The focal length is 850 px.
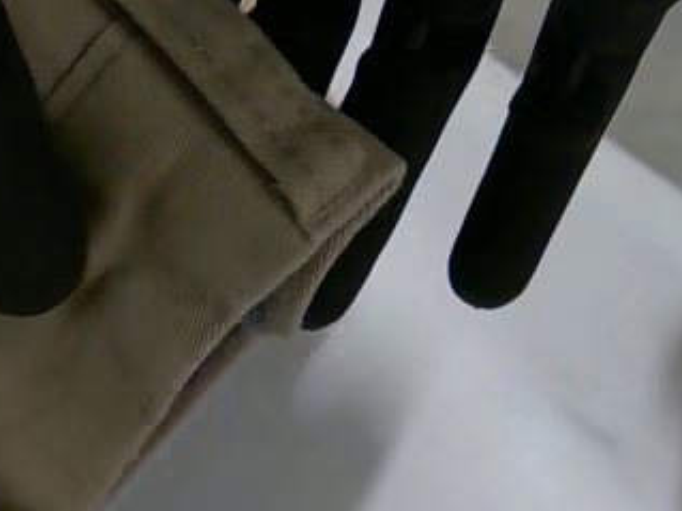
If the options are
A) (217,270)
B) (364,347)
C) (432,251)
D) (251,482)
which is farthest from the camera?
(432,251)

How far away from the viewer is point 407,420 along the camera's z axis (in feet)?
0.69

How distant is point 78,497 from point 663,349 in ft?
0.92

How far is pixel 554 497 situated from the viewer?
221 mm

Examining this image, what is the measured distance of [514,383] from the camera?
256 millimetres

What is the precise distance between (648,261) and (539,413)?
20.0 centimetres

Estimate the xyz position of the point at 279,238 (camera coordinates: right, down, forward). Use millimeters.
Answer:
(-8, -2, 110)

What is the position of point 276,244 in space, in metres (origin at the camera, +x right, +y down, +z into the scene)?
(-0.008, -0.001, 0.109)

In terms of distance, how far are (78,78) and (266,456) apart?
0.09 metres

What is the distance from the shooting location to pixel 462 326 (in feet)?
0.87

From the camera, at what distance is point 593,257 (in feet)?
1.26

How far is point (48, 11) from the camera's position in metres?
0.11

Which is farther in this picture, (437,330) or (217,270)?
(437,330)

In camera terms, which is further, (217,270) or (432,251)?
(432,251)

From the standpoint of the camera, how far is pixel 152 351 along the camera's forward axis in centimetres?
10.9

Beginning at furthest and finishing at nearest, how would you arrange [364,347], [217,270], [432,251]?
[432,251], [364,347], [217,270]

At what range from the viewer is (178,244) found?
109mm

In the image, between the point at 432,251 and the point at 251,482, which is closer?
the point at 251,482

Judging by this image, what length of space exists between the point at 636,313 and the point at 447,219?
9.1 centimetres

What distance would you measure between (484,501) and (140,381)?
12.0 centimetres

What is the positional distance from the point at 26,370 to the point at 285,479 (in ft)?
0.25

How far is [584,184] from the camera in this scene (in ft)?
1.55

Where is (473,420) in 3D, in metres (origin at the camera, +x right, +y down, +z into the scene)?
(0.035, 0.044, 0.228)
